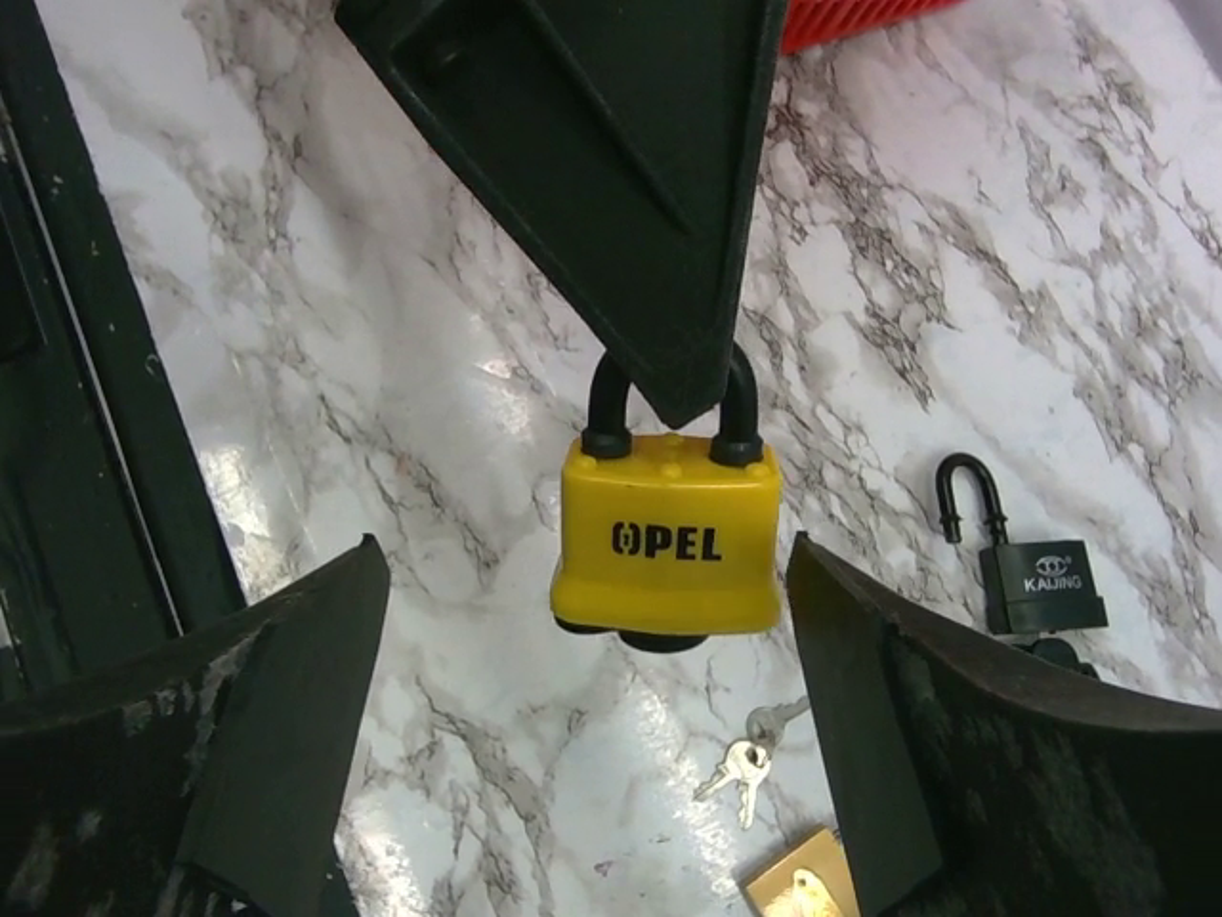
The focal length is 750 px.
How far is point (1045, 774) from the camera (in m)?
0.061
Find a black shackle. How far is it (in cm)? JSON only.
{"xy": [736, 447], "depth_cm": 14.6}
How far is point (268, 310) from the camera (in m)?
0.389
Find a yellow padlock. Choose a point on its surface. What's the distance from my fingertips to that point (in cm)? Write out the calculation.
Where the fingertips would meet: pixel (585, 562), depth ≈ 14.9 cm
Yellow padlock: pixel (669, 516), depth ≈ 14.4 cm
Ahead = object depth - fingertip depth = 14.4 - 14.9 = -0.5 cm
Right of the fingertips ≈ 1.6 cm
Down from the fingertips ≈ -0.9 cm
Straight-line distance = √(ahead² + right² + down²) = √((-0.5)² + 1.6² + (-0.9)²) = 1.9 cm
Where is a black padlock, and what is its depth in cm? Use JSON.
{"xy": [1037, 583], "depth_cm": 39.2}
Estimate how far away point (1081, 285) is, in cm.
46.9
